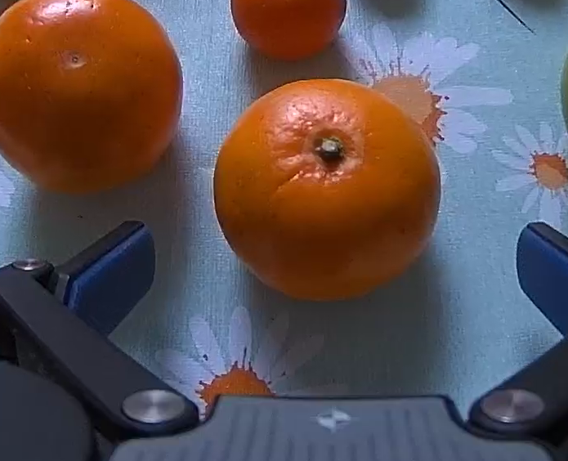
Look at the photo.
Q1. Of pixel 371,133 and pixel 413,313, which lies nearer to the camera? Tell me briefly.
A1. The nearer one is pixel 371,133.

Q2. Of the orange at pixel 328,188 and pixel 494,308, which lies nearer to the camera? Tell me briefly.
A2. The nearer one is the orange at pixel 328,188.

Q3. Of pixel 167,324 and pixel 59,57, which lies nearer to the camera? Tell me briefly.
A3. The nearer one is pixel 59,57.

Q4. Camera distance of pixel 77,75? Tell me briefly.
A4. 14.3 cm.

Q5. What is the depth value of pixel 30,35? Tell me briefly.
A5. Approximately 14.3 cm.

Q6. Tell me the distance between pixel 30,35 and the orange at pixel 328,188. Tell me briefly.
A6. About 8.6 cm apart.

